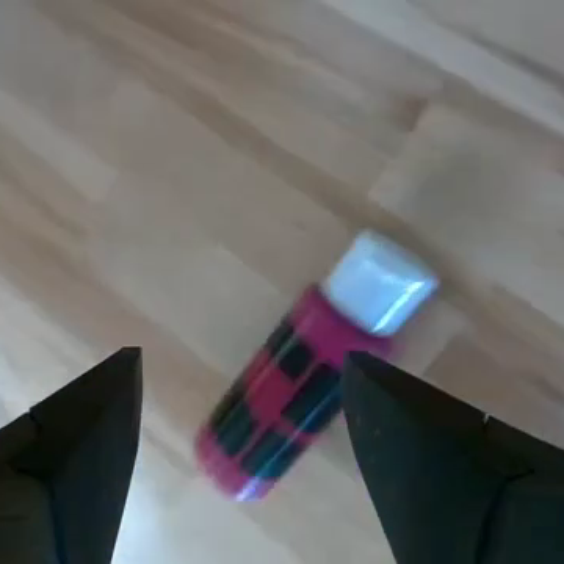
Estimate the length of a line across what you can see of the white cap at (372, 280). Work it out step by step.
Actual span ≈ 2.5 cm
Endpoints: (342, 258), (412, 310)
Span in the image = sqrt((412 - 342)^2 + (310 - 258)^2) = 87 px
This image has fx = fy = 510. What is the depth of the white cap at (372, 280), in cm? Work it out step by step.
Distance = focal length * actual span / span in the image = 510 * 2.5 / 87 = 14.7 cm
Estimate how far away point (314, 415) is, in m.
0.164
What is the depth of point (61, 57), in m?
0.203
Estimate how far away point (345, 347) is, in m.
0.154
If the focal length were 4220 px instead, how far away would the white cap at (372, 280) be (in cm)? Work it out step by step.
Distance = focal length * actual span / span in the image = 4220 * 2.5 / 87 = 121.3 cm
